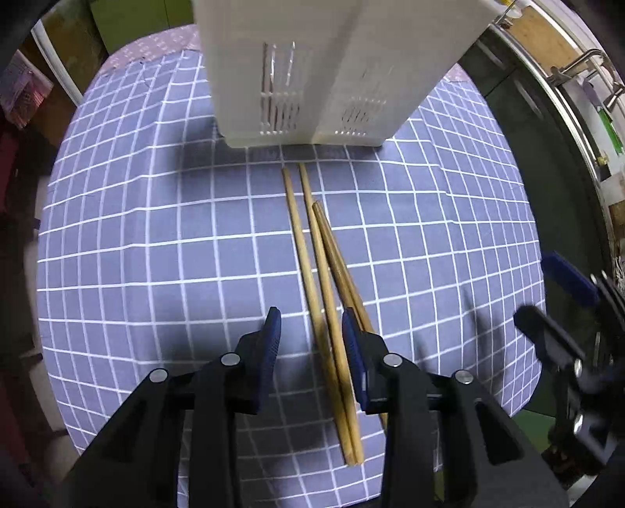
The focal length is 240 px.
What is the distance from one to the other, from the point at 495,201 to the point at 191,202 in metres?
0.31

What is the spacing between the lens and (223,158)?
16.3 cm

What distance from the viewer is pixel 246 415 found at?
0.14 meters

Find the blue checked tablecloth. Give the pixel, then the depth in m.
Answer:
(156,235), 0.146 m

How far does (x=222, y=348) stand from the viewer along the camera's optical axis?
142mm

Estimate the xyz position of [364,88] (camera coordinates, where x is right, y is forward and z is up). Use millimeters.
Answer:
(31, 114, 98)

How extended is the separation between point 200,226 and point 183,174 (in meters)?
0.05

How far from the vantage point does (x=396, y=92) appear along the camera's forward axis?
116mm

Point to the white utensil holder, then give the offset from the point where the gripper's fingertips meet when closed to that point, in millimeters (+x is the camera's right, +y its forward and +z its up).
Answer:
(313,78), offset (2, -26, 130)

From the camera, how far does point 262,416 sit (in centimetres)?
13.8

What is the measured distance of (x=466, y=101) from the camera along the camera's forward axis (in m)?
0.24

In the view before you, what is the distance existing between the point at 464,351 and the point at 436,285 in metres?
0.07

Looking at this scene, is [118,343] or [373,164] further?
[373,164]

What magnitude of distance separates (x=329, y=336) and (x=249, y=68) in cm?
16.7

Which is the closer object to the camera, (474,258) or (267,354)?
(267,354)

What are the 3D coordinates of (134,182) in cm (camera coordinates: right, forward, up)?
(-14.0, 14.8, 5.8)

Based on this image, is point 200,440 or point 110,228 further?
point 110,228

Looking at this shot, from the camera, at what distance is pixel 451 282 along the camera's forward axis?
18.1 cm

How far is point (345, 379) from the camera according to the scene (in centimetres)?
15.0
